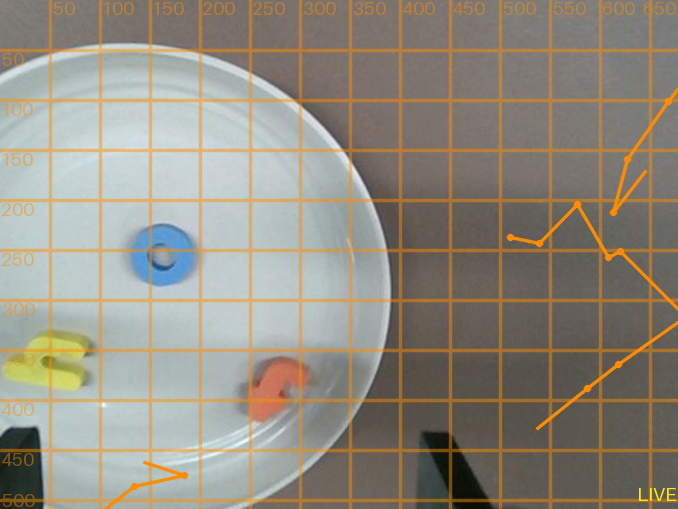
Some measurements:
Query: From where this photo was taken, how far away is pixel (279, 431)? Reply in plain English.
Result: Looks like 282 mm.
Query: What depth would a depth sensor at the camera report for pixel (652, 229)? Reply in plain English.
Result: About 294 mm from the camera.
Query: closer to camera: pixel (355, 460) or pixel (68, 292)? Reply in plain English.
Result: Looks like pixel (68, 292).
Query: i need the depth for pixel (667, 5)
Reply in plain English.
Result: About 269 mm.
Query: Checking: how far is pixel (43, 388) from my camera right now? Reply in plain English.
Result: Somewhere near 269 mm.
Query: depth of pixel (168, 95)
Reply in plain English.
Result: It's roughly 239 mm from the lens.
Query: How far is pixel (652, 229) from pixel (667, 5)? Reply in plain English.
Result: Straight line: 94 mm.
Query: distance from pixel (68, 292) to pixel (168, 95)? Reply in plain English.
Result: Approximately 93 mm.
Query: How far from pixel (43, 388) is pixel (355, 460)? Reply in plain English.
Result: That's roughly 143 mm.
